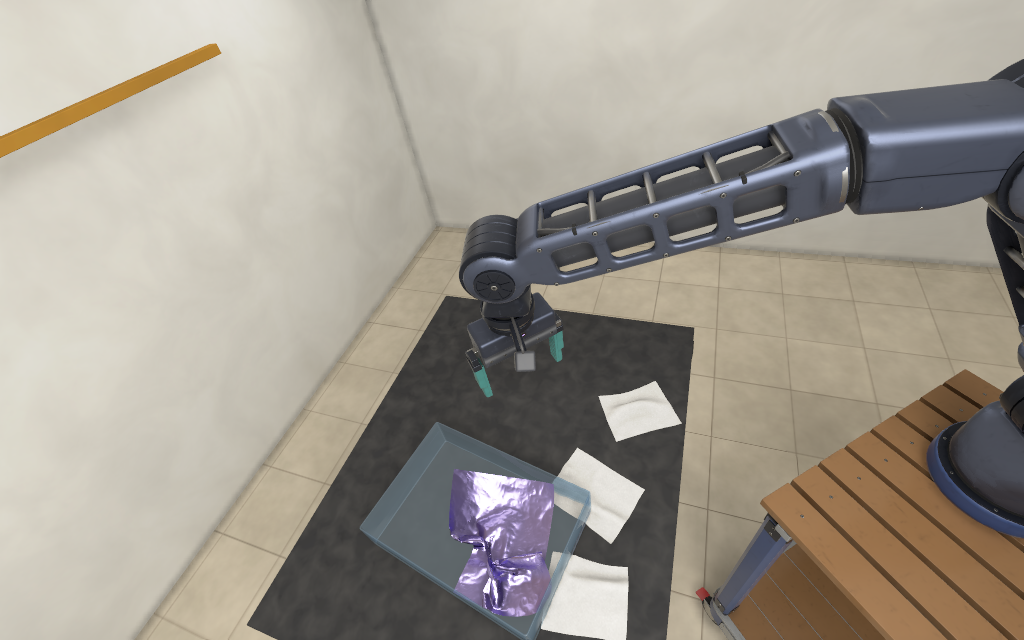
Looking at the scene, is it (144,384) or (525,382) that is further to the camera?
(144,384)

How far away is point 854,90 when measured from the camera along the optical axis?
6.193 ft

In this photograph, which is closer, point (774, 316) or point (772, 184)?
point (772, 184)

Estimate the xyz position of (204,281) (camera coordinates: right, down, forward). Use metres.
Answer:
(-1.138, -0.142, 1.678)

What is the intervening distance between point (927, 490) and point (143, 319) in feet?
6.888

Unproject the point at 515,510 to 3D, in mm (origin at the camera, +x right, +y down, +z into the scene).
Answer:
(8, 421, 1002)

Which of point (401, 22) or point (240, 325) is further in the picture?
point (401, 22)

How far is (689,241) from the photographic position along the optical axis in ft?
1.458

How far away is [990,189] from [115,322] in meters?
1.953

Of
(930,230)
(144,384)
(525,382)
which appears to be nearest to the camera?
(525,382)

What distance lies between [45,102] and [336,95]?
1152 millimetres

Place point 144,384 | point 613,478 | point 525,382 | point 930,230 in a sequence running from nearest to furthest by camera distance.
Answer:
point 613,478
point 525,382
point 144,384
point 930,230

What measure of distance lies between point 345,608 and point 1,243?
1269 millimetres

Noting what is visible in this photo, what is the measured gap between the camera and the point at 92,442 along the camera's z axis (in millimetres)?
1410

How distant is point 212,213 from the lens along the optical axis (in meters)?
1.673

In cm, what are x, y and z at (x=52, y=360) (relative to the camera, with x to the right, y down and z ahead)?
(-130.8, 11.5, 129.1)

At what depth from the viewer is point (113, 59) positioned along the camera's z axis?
52.42 inches

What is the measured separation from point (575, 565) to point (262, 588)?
4.535 ft

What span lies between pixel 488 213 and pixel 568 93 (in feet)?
3.078

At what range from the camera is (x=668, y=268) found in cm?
254.8

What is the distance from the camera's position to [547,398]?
47.38 inches

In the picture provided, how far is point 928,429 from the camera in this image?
0.881m

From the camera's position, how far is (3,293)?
3.867ft
